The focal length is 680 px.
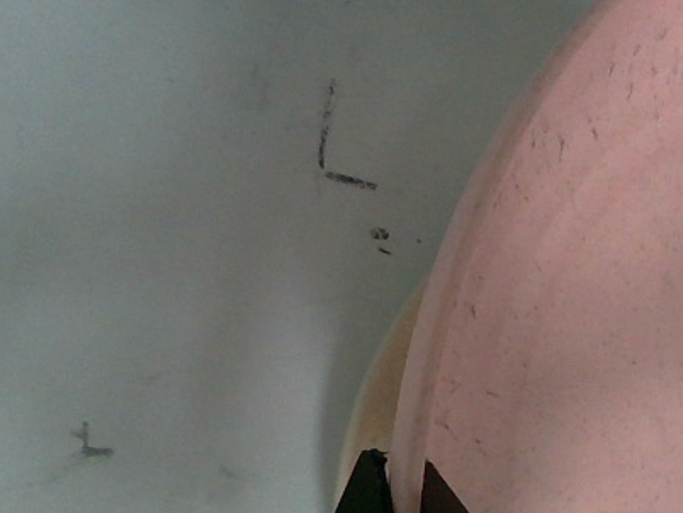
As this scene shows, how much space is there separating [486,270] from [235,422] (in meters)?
0.103

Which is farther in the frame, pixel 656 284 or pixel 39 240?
pixel 39 240

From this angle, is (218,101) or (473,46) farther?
(473,46)

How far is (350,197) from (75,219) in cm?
8.1

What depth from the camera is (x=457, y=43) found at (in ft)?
0.754

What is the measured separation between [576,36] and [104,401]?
0.480ft

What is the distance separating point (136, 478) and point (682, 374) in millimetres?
140

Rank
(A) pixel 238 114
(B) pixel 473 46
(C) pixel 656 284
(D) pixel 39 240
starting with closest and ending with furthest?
1. (C) pixel 656 284
2. (D) pixel 39 240
3. (A) pixel 238 114
4. (B) pixel 473 46

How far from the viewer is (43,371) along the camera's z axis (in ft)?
0.591

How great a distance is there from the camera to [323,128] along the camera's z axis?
213mm

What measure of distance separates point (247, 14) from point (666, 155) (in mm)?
128

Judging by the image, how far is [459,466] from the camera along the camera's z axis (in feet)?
0.376

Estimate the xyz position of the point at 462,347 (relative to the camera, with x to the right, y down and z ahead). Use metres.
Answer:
(0.021, 0.016, 0.117)

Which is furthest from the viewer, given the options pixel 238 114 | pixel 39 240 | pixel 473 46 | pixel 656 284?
pixel 473 46

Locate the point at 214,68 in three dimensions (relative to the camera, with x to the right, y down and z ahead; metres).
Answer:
(-0.038, -0.055, 0.205)

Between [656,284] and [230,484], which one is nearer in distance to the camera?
[656,284]

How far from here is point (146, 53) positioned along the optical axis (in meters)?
0.200

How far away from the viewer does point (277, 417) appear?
197 millimetres

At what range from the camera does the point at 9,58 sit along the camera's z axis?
18.9cm

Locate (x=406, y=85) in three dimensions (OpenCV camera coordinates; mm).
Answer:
(21, -54, 222)

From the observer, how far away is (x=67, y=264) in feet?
0.609

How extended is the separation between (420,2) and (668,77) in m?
0.107

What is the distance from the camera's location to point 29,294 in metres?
0.182
